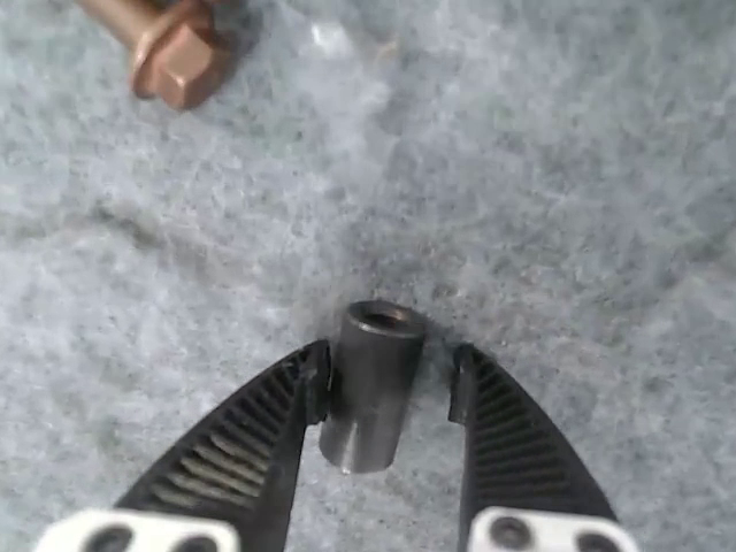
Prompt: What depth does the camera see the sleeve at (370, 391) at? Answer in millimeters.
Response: Estimated at 110mm.

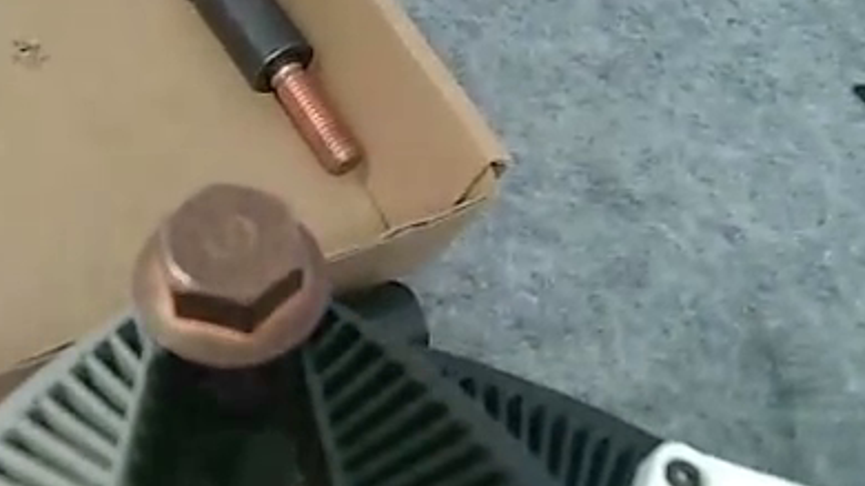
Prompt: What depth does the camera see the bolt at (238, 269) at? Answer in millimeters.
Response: Estimated at 110mm.

